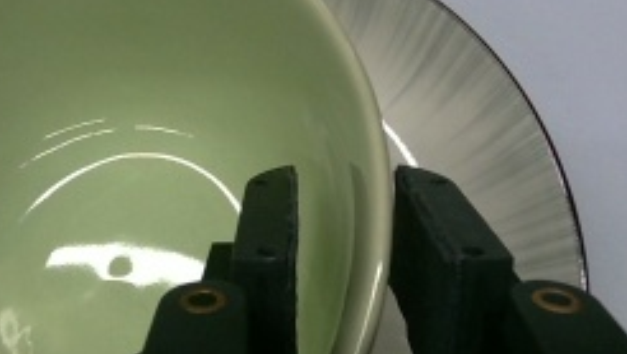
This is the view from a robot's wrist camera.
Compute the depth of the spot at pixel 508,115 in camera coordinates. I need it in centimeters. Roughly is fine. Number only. 13
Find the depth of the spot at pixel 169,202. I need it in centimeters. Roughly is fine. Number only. 13
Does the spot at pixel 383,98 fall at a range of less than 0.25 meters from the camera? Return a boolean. True
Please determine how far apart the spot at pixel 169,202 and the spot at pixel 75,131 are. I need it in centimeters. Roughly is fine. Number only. 3
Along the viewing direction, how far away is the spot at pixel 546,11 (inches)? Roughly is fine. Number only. 7
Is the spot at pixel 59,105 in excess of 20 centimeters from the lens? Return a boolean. False
